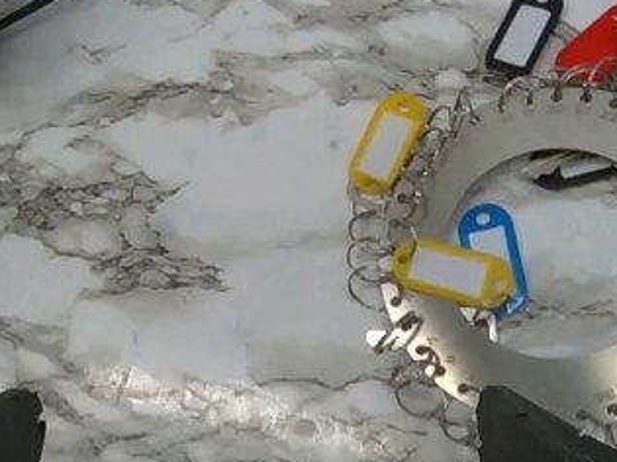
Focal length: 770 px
Suppose a bug flipped the camera feed horizontally. Would the blue tag located at (486, 228) then show up to the right or left of the yellow tag located at (390, 136)? Answer: Left
To push the blue tag located at (486, 228) away from the yellow tag located at (390, 136), should I put my hand on the left or right side of the blue tag located at (486, 228), as seen from the camera? Answer: Left
